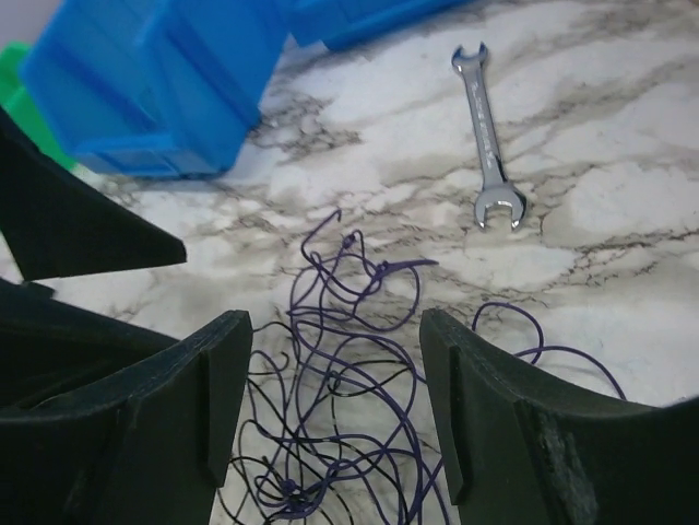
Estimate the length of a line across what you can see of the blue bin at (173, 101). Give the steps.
True size ≈ 18.1 cm
Edge pixels: (27, 89), (263, 89)
Size in pixels = 263 - 27 = 236 px
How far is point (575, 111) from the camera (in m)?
0.251
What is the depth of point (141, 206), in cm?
38.4
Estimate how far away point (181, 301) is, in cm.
31.7
